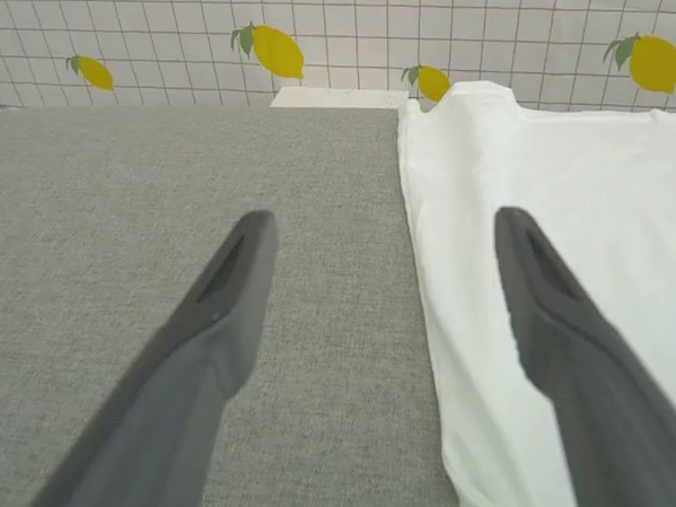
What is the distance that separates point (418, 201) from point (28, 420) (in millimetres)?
189

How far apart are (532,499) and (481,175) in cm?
17.0

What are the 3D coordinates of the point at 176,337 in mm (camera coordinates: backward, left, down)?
(-82, 23, 12)

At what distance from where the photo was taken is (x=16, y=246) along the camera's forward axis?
28.8 cm

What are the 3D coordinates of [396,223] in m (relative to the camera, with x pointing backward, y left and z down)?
(-0.280, -0.029, -0.016)

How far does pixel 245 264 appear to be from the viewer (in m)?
0.097

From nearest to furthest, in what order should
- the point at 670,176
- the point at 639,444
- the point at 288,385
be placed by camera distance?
the point at 639,444 < the point at 288,385 < the point at 670,176

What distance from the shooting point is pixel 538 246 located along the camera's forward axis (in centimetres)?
9.8

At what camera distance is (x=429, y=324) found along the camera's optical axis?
0.750ft

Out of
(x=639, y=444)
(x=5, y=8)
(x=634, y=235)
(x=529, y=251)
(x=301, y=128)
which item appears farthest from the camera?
(x=5, y=8)

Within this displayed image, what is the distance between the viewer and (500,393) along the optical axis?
0.662 feet

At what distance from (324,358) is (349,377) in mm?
13

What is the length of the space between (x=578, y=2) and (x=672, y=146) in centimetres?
51.8

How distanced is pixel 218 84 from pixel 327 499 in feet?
2.761

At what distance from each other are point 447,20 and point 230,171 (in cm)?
58.3

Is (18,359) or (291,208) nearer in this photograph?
(18,359)

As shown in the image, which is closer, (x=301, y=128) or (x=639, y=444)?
(x=639, y=444)

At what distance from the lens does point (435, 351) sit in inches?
8.66

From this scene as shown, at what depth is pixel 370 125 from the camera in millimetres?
367

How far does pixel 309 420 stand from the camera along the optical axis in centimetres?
20.2

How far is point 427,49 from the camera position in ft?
2.672

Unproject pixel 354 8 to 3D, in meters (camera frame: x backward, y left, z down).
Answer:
(-0.791, -0.023, -0.364)
